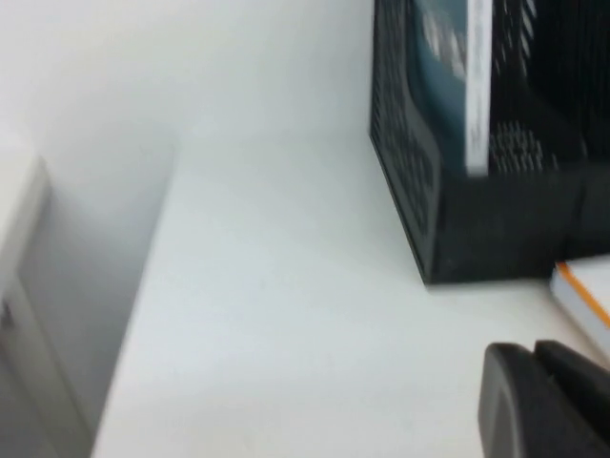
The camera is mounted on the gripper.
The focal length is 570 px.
Query: Give me the direct distance from the spot at pixel (420, 52) to the spot at pixel (200, 220). In mm, please.
Result: The direct distance between the spot at pixel (420, 52) and the spot at pixel (200, 220) works out to 222 mm.
Query: If you stretched a string from the spot at pixel (241, 249) straight to the spot at pixel (448, 433), how long would it be? In mm, please.
Result: A string stretched from the spot at pixel (241, 249) to the spot at pixel (448, 433) would measure 213 mm.
Query: Camera-wise, the spot at pixel (200, 220) or the spot at pixel (448, 433), which is closer?
Result: Comparing how far the spot at pixel (200, 220) and the spot at pixel (448, 433) are from the camera, the nearer is the spot at pixel (448, 433).
Query: Distance of the spot at pixel (241, 249) from the lens? In mm, please.
Result: The spot at pixel (241, 249) sits 452 mm from the camera.
Query: What's the z-distance of the spot at pixel (390, 120) from the camera? In mm, please.
Result: The spot at pixel (390, 120) sits 494 mm from the camera.
Query: What's the camera's distance to the spot at pixel (420, 52)? In mm, please.
Result: The estimated depth of the spot at pixel (420, 52) from the camera is 437 mm.
Query: Tell me the distance between the spot at pixel (390, 120) and the spot at pixel (298, 336). In mm, please.
Result: A straight line from the spot at pixel (390, 120) to the spot at pixel (298, 336) would be 220 mm long.
